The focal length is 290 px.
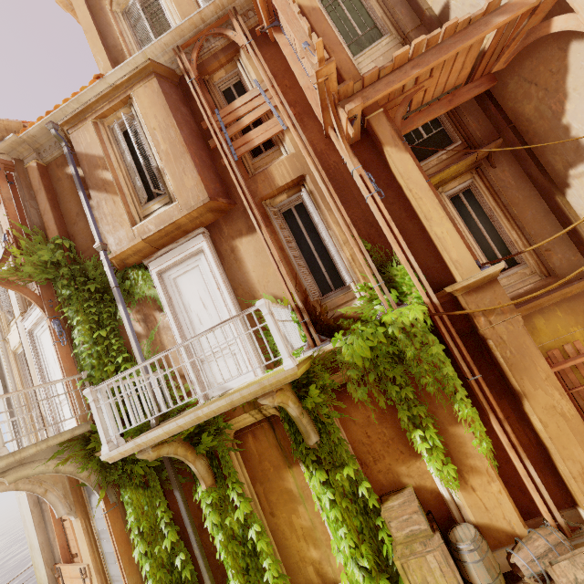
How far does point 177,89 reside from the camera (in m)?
7.43

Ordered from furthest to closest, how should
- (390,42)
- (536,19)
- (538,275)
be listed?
1. (390,42)
2. (538,275)
3. (536,19)

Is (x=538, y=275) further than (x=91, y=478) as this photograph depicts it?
Yes

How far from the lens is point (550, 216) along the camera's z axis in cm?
679

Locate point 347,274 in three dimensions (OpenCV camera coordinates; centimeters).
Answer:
(117, -38, 616)

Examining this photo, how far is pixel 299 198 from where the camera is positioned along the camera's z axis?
22.7 feet

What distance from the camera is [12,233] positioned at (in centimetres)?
714

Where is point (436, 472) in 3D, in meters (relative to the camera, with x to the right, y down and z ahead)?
(2.44, 3.04, 4.92)

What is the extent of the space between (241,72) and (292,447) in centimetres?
896

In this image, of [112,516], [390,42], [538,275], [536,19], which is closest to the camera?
[536,19]

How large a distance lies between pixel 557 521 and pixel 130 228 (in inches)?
388

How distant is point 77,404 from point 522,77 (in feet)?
39.7

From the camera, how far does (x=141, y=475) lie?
6.19 metres

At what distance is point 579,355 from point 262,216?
7.50 metres

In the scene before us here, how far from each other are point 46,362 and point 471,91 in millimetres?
13122

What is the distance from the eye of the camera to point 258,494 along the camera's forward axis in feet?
19.9

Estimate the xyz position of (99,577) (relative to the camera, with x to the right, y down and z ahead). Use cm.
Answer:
(-484, 719, 736)

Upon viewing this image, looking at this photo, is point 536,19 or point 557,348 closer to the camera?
point 536,19

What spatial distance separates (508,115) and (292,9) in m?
5.49

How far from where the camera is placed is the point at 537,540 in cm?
441

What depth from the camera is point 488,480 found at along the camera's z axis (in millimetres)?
4965

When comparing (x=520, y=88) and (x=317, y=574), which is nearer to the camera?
(x=317, y=574)

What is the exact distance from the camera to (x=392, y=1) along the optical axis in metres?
8.12
